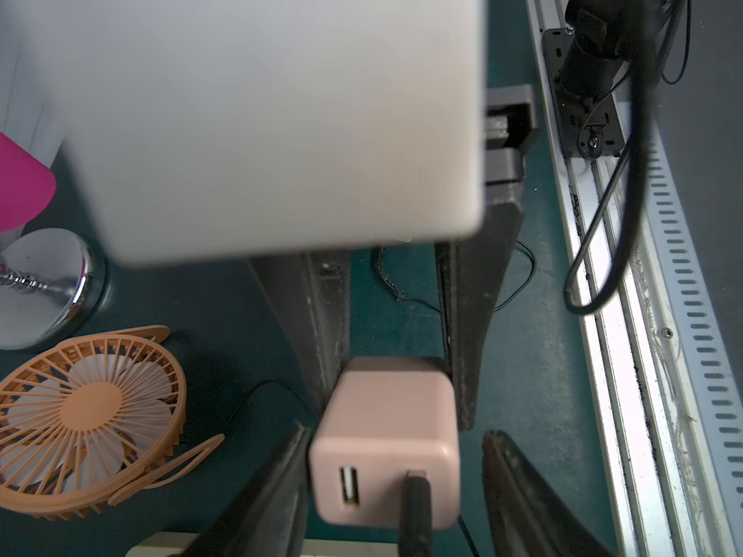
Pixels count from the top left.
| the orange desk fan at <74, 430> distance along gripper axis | 100mm |
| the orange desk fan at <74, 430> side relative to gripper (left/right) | left |
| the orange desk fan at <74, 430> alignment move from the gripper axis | left by 252mm, down by 125mm |
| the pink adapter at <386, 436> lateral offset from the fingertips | left by 3mm |
